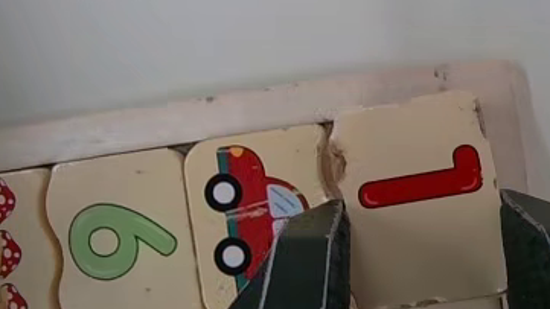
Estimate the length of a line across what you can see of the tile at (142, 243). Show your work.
Physical span ~ 2.6 cm
Edges: (64, 255), (191, 237)
Apparent span = sqrt((191 - 64)**2 + (255 - 237)**2) = 128 px
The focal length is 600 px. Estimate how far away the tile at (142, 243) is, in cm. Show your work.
Distance = focal length * physical span / apparent span = 600 * 2.6 / 128 = 12.2 cm
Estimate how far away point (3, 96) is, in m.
0.119
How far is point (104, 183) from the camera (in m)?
0.115
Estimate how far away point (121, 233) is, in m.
0.115
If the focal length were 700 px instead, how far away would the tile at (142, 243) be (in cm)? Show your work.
Distance = focal length * physical span / apparent span = 700 * 2.6 / 128 = 14.2 cm
